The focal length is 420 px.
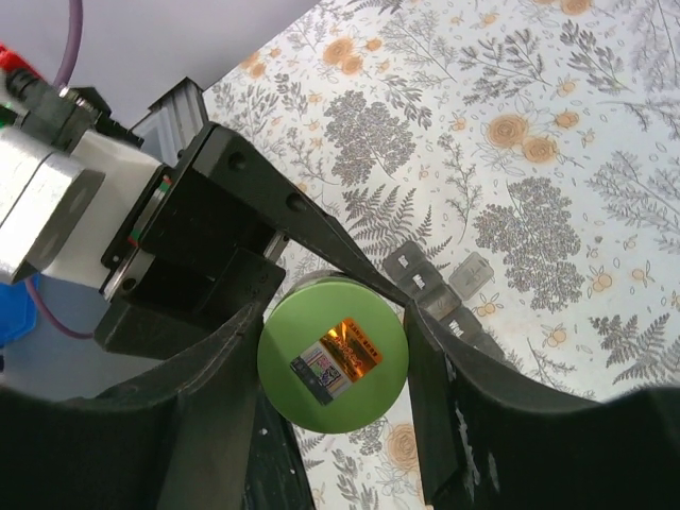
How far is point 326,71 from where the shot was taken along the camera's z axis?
57.7 cm

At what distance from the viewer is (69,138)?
0.130 meters

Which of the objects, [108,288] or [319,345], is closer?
[319,345]

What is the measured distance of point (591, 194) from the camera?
1.225 feet

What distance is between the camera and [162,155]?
68.7 centimetres

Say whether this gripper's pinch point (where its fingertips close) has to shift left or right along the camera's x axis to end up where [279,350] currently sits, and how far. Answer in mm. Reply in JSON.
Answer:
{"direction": "left", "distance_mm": 18}

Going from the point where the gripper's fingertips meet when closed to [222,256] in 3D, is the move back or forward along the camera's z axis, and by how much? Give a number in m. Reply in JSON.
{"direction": "forward", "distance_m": 0.054}

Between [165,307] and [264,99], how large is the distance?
509 millimetres

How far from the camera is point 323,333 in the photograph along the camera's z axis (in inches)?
5.24

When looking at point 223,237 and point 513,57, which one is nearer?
point 223,237

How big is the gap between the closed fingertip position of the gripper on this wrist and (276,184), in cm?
6.7

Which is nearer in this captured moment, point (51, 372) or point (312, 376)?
point (312, 376)

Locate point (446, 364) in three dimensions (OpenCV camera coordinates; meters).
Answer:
(0.024, 0.024, 0.094)

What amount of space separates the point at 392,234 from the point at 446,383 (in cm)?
36.2

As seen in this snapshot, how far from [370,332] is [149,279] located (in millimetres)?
108

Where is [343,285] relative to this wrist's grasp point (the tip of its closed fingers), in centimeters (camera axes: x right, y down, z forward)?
(0.2, -1.1, -1.5)

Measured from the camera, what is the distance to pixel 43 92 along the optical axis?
123mm

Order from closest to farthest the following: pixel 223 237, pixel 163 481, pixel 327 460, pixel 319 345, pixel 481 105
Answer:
1. pixel 163 481
2. pixel 319 345
3. pixel 223 237
4. pixel 327 460
5. pixel 481 105

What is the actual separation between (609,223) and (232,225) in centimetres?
32.8

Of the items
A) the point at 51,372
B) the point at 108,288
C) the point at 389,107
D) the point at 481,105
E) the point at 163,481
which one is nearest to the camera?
the point at 163,481

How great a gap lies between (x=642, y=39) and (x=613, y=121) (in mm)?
90

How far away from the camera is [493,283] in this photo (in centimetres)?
38.8

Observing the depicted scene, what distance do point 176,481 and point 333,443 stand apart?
365 mm

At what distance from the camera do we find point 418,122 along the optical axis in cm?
48.2

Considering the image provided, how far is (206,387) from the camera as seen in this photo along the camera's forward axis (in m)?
0.085

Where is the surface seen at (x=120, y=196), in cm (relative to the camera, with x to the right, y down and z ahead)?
(-8.9, -2.6, 16.7)

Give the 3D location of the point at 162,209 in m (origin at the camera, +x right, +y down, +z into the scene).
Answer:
(-0.072, -0.020, 0.169)
